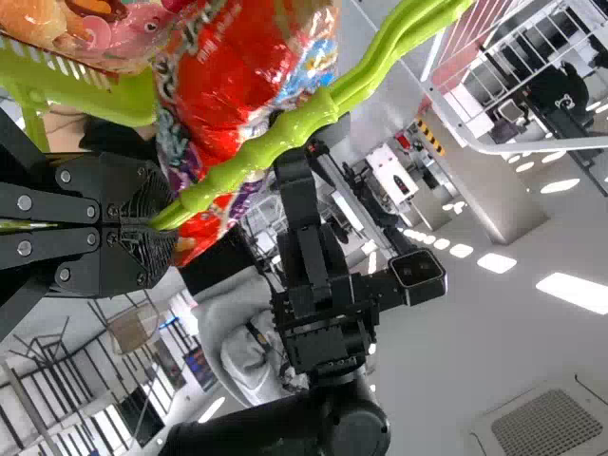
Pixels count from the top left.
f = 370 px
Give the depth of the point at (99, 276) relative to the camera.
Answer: about 153 millimetres
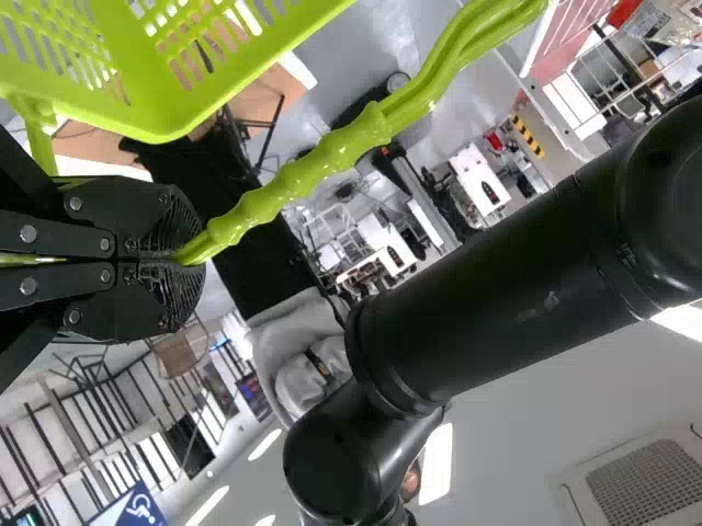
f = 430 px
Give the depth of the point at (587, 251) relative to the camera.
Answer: about 206 millimetres
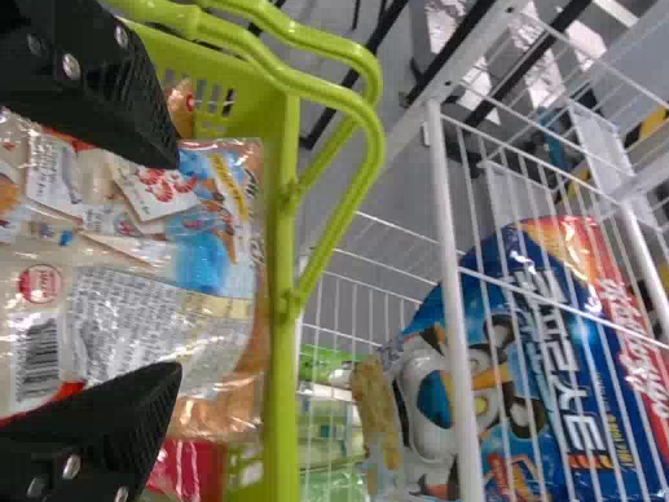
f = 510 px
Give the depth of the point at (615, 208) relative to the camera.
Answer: about 521 millimetres
